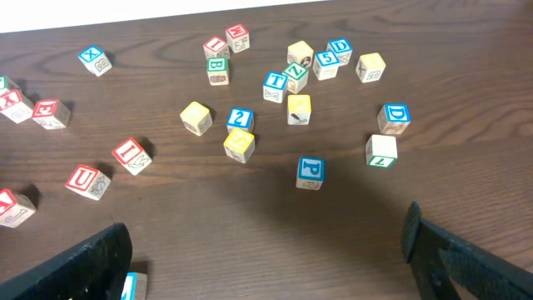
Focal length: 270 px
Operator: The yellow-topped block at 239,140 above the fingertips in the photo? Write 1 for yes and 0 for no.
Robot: 1
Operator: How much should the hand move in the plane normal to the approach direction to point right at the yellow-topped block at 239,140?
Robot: 1.3 inches left, 2.4 inches down
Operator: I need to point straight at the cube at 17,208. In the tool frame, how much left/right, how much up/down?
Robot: 11.1 inches left, 4.7 inches down
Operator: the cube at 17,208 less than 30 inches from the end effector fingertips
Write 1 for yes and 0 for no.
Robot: 1
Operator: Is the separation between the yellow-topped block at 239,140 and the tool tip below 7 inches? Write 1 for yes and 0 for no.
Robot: 0
